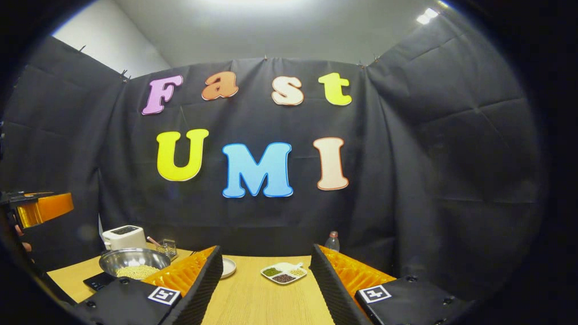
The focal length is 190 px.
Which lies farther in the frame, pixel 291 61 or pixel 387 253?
pixel 291 61

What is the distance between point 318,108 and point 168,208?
105.3 cm

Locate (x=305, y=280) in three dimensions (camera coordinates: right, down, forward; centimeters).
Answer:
(7.8, 50.0, 56.3)

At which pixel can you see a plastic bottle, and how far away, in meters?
[333,241], 0.607 meters

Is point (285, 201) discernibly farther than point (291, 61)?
No

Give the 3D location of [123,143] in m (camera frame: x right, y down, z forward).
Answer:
(-1.070, -0.168, 0.833)

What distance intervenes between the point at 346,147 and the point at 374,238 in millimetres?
575

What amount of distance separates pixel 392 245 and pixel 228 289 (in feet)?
2.677

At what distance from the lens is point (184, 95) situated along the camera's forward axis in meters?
0.944

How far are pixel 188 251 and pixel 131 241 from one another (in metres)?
0.335

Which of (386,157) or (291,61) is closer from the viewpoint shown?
(386,157)

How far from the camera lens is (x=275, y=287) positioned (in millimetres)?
510

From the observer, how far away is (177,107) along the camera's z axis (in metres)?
0.926

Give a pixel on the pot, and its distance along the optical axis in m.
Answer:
[134,260], 0.393 m

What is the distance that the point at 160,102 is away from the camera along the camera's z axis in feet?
3.000

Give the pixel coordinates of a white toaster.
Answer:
(124, 237)

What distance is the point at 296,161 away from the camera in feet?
3.014

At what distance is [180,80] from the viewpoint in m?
0.952

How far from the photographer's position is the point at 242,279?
558mm

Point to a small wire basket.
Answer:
(167, 245)

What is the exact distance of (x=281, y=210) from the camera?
2.876ft
